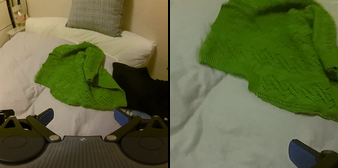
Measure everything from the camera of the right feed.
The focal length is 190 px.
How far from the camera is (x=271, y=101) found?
0.391 metres

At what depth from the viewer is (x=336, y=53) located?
0.448 meters

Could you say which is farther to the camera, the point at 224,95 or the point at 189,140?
the point at 224,95

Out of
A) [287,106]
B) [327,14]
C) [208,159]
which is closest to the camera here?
[208,159]

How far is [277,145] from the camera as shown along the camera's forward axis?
35.8cm

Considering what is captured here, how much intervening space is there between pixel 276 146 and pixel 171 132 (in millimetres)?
209

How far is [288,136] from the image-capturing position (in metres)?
0.369

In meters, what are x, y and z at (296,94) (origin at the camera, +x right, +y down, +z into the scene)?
(0.093, 0.021, 0.394)

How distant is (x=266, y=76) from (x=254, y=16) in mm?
201

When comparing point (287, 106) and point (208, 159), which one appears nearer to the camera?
point (208, 159)

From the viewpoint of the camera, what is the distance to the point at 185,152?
12.20 inches

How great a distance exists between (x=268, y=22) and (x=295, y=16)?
8.2 centimetres

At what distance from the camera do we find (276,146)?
14.08 inches

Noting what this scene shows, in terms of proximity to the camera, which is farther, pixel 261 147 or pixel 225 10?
pixel 225 10

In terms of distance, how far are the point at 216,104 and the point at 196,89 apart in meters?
0.058

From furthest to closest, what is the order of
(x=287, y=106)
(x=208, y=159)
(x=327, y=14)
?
(x=327, y=14) > (x=287, y=106) > (x=208, y=159)

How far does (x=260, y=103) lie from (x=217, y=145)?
0.424 ft

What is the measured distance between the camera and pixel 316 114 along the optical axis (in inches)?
15.50

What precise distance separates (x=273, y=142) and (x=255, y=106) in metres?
0.084

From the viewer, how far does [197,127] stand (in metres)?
0.339

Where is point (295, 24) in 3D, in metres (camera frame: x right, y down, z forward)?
(0.114, -0.162, 0.477)

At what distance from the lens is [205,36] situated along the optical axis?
46.6 cm

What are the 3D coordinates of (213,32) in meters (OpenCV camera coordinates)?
(-0.106, -0.137, 0.472)
